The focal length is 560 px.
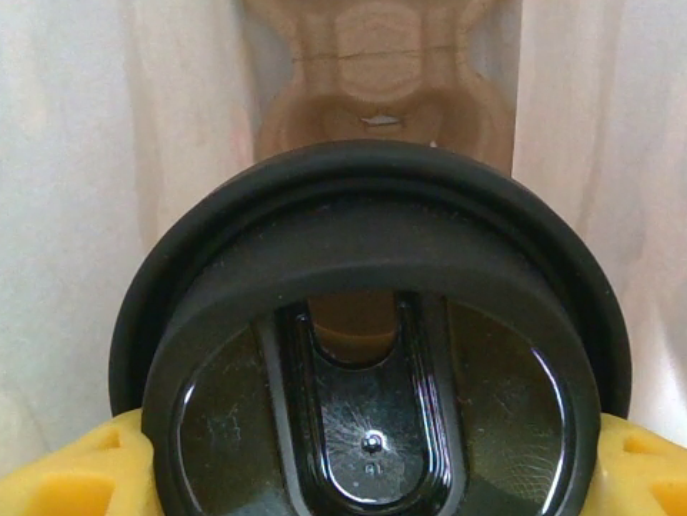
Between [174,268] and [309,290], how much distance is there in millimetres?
28

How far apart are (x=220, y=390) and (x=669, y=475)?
6.1 centimetres

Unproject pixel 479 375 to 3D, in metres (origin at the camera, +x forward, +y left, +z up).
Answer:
(0.080, -0.020, -0.017)

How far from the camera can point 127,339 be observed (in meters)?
0.094

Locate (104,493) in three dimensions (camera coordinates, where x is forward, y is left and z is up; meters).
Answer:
(0.074, 0.030, -0.030)

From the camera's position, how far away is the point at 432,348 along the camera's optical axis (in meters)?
0.079

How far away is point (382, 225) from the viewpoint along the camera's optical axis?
0.259 feet

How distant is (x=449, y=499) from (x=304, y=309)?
3.6 centimetres

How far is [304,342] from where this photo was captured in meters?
0.084

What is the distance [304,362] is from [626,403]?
0.191 ft

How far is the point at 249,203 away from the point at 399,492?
5.0 cm

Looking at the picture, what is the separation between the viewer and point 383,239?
7.6cm

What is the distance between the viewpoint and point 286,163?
0.084 m

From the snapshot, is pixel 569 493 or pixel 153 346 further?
pixel 153 346

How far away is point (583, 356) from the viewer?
0.077 metres

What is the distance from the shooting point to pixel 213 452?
8.0 cm

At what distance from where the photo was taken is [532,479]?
8.2 cm

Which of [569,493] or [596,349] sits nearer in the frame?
[569,493]

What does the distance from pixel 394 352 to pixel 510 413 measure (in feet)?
0.063

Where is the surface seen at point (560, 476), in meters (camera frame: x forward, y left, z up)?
(0.077, -0.031, -0.031)
